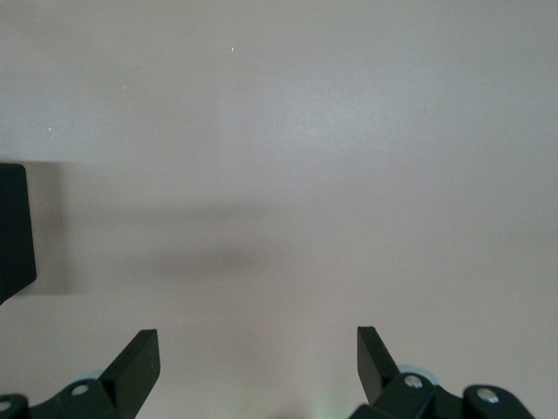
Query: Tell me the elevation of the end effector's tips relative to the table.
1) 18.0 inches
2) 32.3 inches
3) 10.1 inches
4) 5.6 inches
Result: 1) 18.0 inches
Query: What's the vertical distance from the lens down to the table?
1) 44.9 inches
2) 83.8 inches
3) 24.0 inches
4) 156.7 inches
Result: 3) 24.0 inches
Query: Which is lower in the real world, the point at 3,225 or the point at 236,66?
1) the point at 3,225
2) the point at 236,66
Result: 2) the point at 236,66
